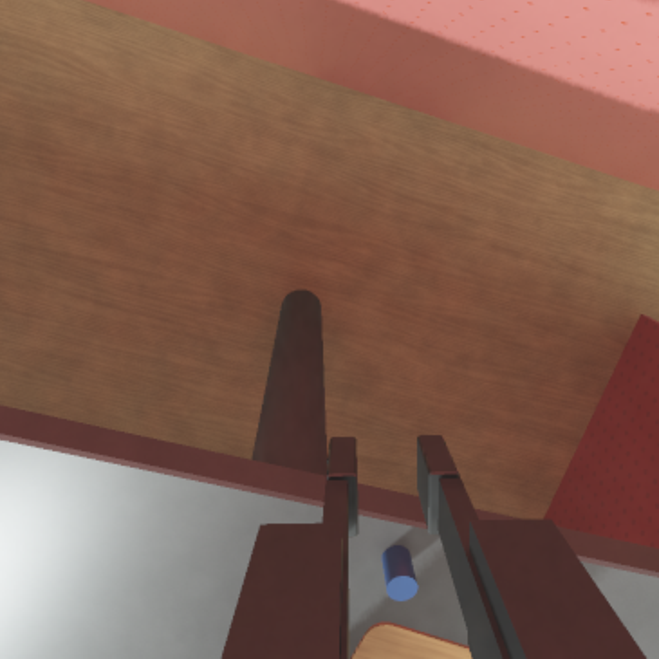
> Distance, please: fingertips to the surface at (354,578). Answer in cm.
About 18.2 cm.
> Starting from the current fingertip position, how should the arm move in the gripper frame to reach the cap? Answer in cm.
Right by 1.5 cm, down by 10.9 cm, forward by 10.7 cm.
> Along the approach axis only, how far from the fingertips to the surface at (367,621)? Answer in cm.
About 13.5 cm.
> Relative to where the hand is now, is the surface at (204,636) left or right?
Left.
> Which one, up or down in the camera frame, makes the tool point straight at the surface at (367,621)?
Down.
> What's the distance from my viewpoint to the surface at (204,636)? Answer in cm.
About 31.2 cm.
